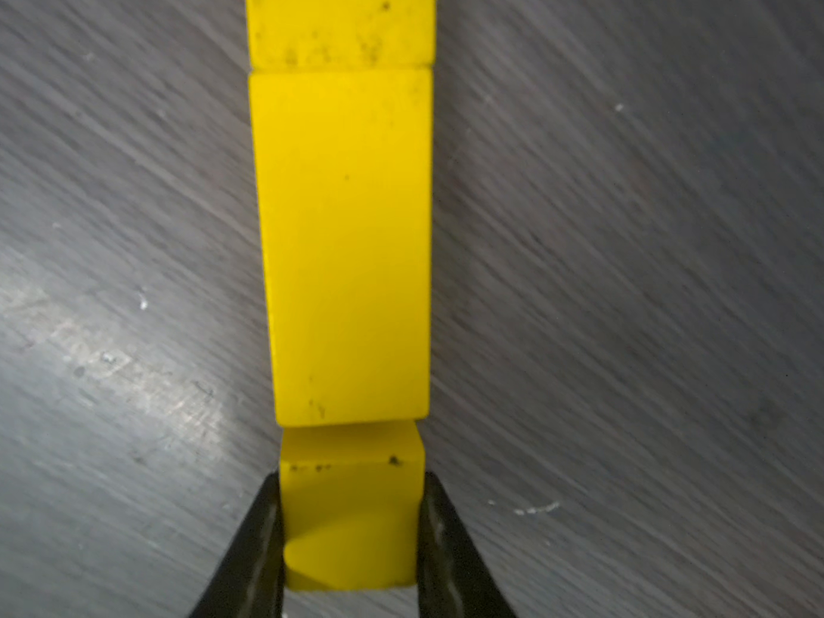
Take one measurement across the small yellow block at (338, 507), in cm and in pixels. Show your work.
True size ~ 2.7 cm
Edges: (282, 510), (419, 503)
Size in the image = sqrt((419 - 282)**2 + (510 - 503)**2) = 137 px
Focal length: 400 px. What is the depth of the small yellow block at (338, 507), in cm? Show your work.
Distance = focal length * true size / size in the image = 400 * 2.7 / 137 = 7.9 cm
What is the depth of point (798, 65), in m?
0.08
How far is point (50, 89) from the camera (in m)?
0.08
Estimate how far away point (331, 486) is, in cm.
7.9
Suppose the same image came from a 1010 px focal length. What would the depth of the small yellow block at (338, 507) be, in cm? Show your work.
Distance = focal length * true size / size in the image = 1010 * 2.7 / 137 = 19.9 cm
